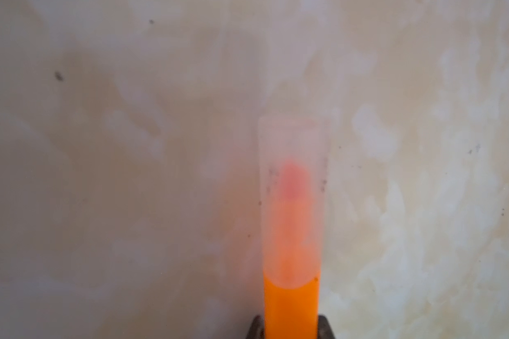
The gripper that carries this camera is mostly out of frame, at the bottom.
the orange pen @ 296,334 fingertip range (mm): 21
